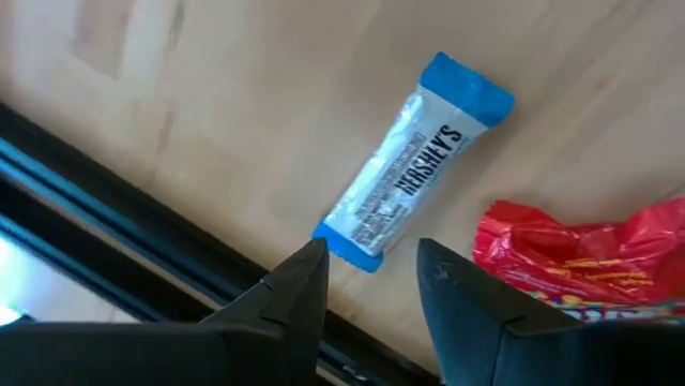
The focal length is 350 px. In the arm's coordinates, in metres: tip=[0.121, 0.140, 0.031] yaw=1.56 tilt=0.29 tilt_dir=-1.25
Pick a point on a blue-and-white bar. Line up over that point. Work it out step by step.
Blue-and-white bar: at (412, 161)
Going straight down, the gripper lands at: (393, 207)
Error right in the picture: about 0.007 m
Error up in the picture: about 0.020 m
Picture right, in the arm's axes = (cos(yaw), sin(yaw)) = (cos(1.56), sin(1.56)) = (0.011, 1.000)
Picture up, in the arm's axes = (-sin(yaw), cos(yaw)) = (-1.000, 0.011)
Move = error right * picture right + error up * picture up = 0.007 * (0.011, 1.000) + 0.020 * (-1.000, 0.011) = (-0.020, 0.007) m
New position = tip + move = (0.121, 0.140) + (-0.020, 0.007) = (0.101, 0.147) m
Length of the move = sqrt((-0.020)^2 + 0.007^2) = 0.021 m
Lined up to begin with (within 0.02 m)? 0.021 >= 0.02, so no
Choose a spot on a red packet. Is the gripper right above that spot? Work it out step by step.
Red packet: at (584, 256)
Going straight down, the gripper lands at: (393, 207)
Error right in the picture: about 0.070 m
Error up in the picture: about -0.009 m
Picture right, in the arm's axes = (cos(yaw), sin(yaw)) = (cos(1.56), sin(1.56)) = (0.011, 1.000)
Picture up, in the arm's axes = (-sin(yaw), cos(yaw)) = (-1.000, 0.011)
Move = error right * picture right + error up * picture up = 0.070 * (0.011, 1.000) + (-0.009) * (-1.000, 0.011) = (0.010, 0.070) m
New position = tip + move = (0.121, 0.140) + (0.010, 0.070) = (0.131, 0.210) m
Length of the move = sqrt(0.010^2 + 0.070^2) = 0.071 m
Lined up (within 0.02 m)? 0.071 >= 0.02, so no
